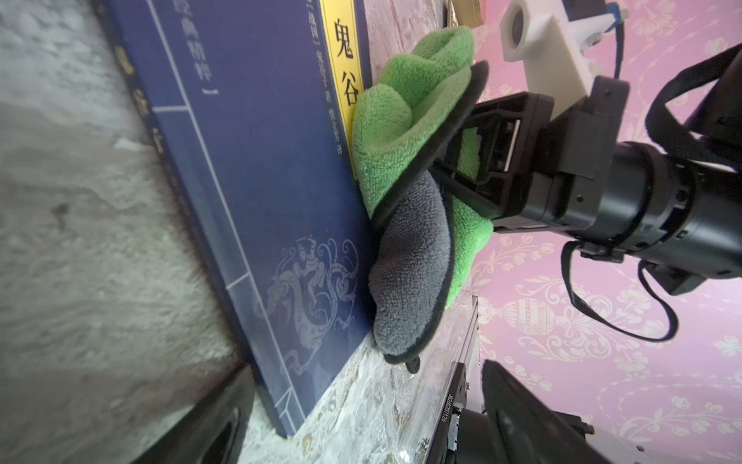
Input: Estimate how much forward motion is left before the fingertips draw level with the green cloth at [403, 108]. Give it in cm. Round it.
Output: 10 centimetres
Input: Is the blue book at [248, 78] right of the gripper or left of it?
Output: Left
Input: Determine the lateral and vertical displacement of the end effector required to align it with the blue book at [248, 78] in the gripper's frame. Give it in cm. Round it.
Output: Left: 4 centimetres / up: 9 centimetres
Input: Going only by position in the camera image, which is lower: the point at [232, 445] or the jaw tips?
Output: The point at [232, 445]
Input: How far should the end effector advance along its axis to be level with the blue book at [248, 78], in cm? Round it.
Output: 5 centimetres
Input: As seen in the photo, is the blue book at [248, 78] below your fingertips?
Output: No
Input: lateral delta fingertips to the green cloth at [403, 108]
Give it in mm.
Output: Right: 20 millimetres
